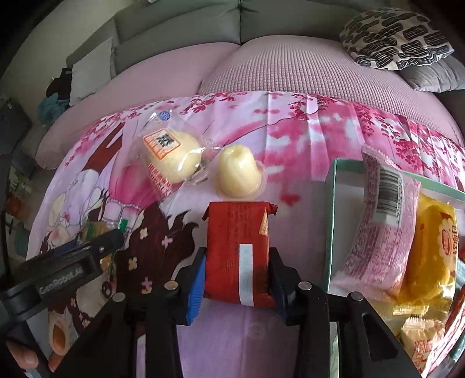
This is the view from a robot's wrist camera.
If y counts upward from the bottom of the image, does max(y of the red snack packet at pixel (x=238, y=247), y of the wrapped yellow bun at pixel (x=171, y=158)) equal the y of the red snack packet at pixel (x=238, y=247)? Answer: no
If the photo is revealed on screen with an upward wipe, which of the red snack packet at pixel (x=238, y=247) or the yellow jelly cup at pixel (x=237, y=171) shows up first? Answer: the red snack packet
